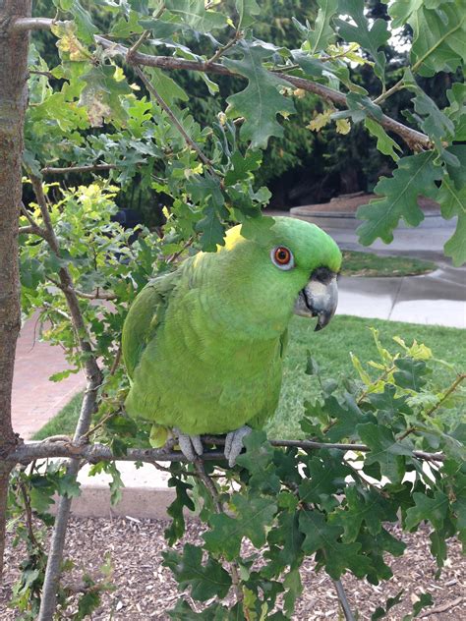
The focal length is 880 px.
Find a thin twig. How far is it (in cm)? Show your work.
Position in the image: (219, 69)
Edge pixels: (15, 22), (428, 136)
Apparent size = sqrt((428 - 15)^2 + (136 - 22)^2) = 428 px
True size: about 39.0 cm
Depth = focal length * true size / apparent size = 880 * 39.0 / 428 = 80.2 cm
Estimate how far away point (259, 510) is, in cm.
89.0
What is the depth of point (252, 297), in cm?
105.9
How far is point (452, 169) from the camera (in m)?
0.768
